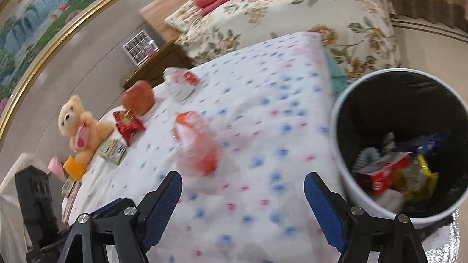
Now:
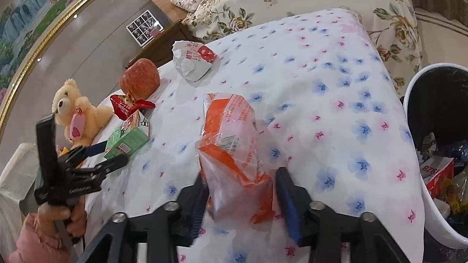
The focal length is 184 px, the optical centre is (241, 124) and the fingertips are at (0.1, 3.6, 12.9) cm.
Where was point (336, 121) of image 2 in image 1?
[269, 124]
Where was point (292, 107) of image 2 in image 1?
[244, 116]
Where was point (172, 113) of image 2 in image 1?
[164, 125]
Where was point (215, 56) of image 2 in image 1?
[198, 79]
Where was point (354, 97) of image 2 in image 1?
[286, 106]
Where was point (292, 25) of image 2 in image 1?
[258, 51]
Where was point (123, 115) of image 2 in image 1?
[122, 128]
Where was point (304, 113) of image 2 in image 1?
[250, 120]
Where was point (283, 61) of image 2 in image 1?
[245, 83]
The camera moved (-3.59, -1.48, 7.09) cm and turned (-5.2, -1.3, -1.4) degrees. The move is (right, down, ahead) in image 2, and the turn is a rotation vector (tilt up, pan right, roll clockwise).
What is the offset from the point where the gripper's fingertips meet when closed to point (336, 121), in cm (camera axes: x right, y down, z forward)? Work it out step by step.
Same point in image 1: (269, 124)
Lens distortion: too large to triangulate
Depth by eye ≈ 12.5 cm
Right of the camera ≈ 7.1 cm
Down from the camera ≈ -0.2 cm
From the fingertips = (right, down, depth) - fingertips = (7.1, -0.2, 12.5) - (0.1, 3.6, 12.9) = (7.0, -3.8, -0.4) cm
Between the fingers? no
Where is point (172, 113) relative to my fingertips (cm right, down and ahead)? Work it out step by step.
Same point in image 1: (164, 125)
Lens distortion: small
Corrected for the turn = (164, 125) rotated by (5.2, 1.3, 1.4) degrees = (169, 107)
Shift in y = 107 - 113 = -6 px, too small to triangulate
Depth by eye ≈ 25.2 cm
Right of the camera ≈ -10.0 cm
Down from the camera ≈ -1.6 cm
From the fingertips = (right, down, depth) - fingertips = (-10.0, -1.6, 25.2) - (0.1, 3.6, 12.9) = (-10.1, -5.2, 12.3) cm
Between the fingers? no
